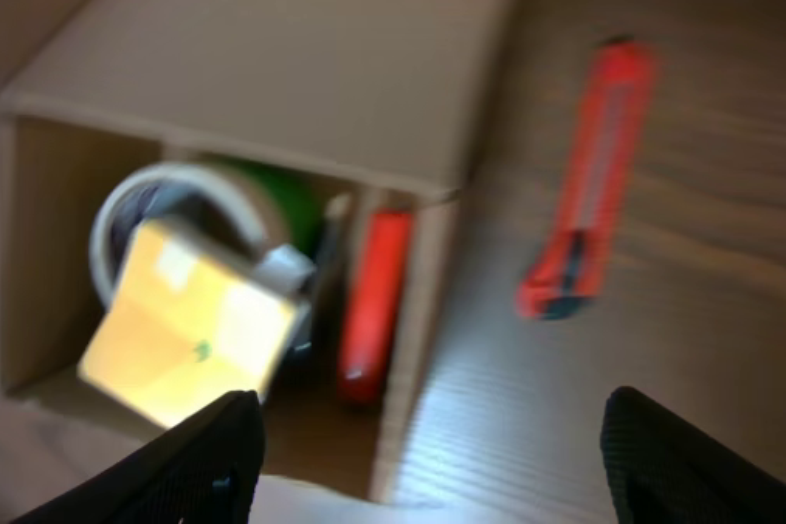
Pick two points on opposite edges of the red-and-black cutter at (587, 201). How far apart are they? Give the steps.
Physical size ≈ 14.9 cm
Edges: (549, 318), (639, 46)
Size in pixels = √((639 - 549)² + (318 - 46)²) = 287 px
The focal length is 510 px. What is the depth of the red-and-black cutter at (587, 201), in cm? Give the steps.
Distance from the camera = focal length · physical size / size in pixels = 510 · 14.9 / 287 = 26.5 cm
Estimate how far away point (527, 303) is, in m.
0.281
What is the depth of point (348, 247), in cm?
29.5
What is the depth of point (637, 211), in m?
0.267
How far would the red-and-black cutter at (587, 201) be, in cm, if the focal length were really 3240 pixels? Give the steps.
Distance from the camera = focal length · physical size / size in pixels = 3240 · 14.9 / 287 = 168.2 cm
